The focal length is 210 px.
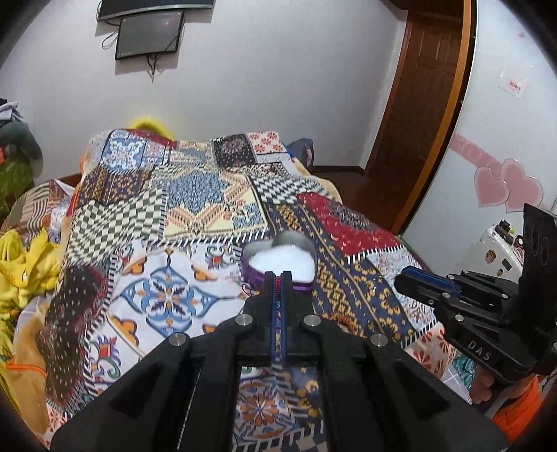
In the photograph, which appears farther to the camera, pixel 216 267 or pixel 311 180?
pixel 311 180

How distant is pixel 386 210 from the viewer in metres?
1.828

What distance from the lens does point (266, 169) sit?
71.6 centimetres

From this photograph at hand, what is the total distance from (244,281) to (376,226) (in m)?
0.298

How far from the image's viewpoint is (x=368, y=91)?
5.287ft

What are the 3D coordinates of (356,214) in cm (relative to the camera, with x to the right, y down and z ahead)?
(16.4, -2.0, 43.2)

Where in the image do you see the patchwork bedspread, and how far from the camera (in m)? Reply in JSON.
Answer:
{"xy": [181, 222], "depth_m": 0.316}

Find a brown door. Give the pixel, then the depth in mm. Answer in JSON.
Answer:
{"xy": [428, 104], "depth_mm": 1284}

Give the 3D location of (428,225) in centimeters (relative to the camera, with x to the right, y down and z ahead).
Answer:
(87.6, 1.0, 103.8)

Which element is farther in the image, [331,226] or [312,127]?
[312,127]

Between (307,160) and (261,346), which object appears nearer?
(261,346)

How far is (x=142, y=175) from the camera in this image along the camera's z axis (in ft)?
1.485

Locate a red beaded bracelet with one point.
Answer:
(277,282)

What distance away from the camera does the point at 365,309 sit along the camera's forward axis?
0.802ft

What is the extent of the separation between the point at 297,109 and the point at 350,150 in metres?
0.812

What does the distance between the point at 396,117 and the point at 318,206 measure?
188.5 centimetres

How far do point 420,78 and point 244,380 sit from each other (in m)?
2.234

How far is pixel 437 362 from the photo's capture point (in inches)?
7.10

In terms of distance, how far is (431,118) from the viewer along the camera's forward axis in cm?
130.4

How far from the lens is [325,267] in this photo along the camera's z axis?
30.0 centimetres

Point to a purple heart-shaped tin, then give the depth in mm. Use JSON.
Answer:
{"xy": [280, 265], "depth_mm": 274}
